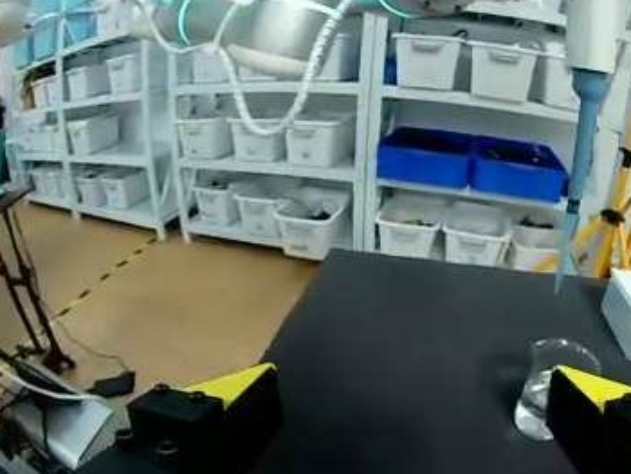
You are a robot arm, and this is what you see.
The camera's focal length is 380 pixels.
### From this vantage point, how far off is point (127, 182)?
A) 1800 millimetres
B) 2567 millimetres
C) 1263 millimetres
B)

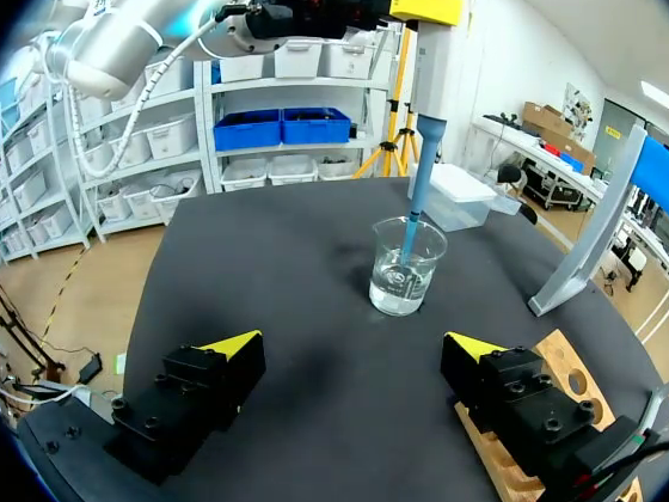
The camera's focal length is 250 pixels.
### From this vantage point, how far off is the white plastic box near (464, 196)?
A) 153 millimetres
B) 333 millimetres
B)

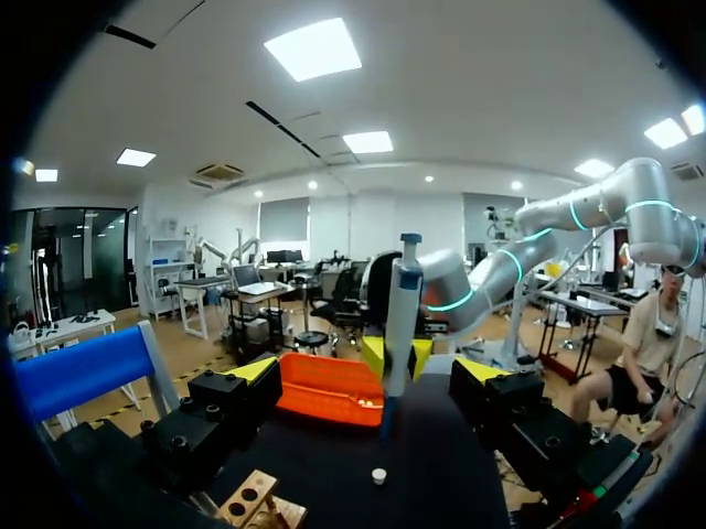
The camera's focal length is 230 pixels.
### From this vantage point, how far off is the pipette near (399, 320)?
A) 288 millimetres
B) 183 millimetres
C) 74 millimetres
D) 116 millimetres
B)

